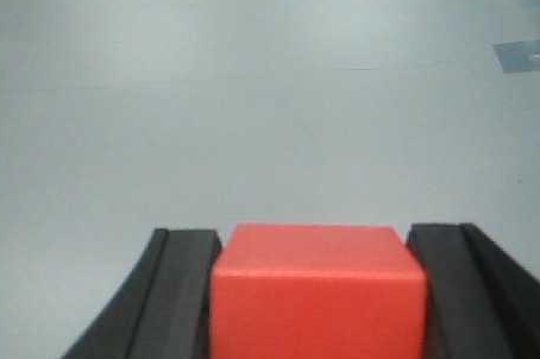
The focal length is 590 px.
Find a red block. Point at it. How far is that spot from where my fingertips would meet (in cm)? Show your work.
Where the fingertips would meet: pixel (311, 253), depth: about 12.0 cm
Red block: pixel (319, 306), depth: about 9.2 cm
Ahead = object depth - fingertip depth = 9.2 - 12.0 = -2.8 cm
Right of the fingertips: about 0.1 cm
Down from the fingertips: about 0.1 cm
Total distance = sqrt(ahead^2 + right^2 + down^2) = sqrt((-2.8)^2 + 0.1^2 + 0.1^2) = 2.8 cm
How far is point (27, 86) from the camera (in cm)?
176.3
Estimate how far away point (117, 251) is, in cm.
129.8
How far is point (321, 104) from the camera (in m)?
1.576
